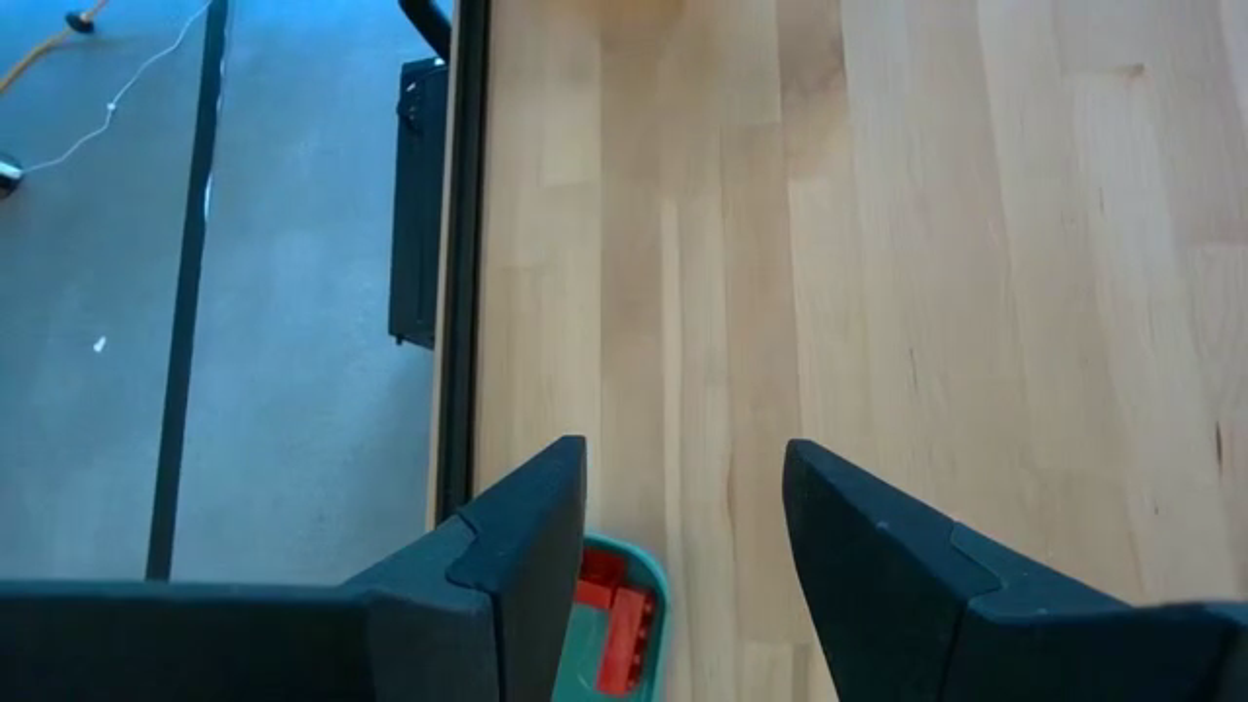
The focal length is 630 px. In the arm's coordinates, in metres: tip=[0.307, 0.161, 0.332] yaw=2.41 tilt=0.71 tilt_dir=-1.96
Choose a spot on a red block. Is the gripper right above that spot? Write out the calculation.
Red block: pixel (624, 642)
Spot straight below the gripper: (789, 534)
Offset right in the image ~ -0.106 m
Offset up in the image ~ -0.067 m
Image right, in the arm's axes = (cos(yaw), sin(yaw)) = (cos(2.41), sin(2.41)) = (-0.744, 0.668)
Image up, in the arm's axes = (-sin(yaw), cos(yaw)) = (-0.668, -0.744)
Move = offset right * image right + offset up * image up = -0.106 * (-0.744, 0.668) + (-0.067) * (-0.668, -0.744) = (0.124, -0.021) m
Goal = tip + move = (0.307, 0.161) + (0.124, -0.021) = (0.431, 0.140) m
Length of the move = sqrt(0.124**2 + (-0.021)**2) = 0.126 m
Lined up (within 0.02 m)? 0.126 >= 0.02, so no
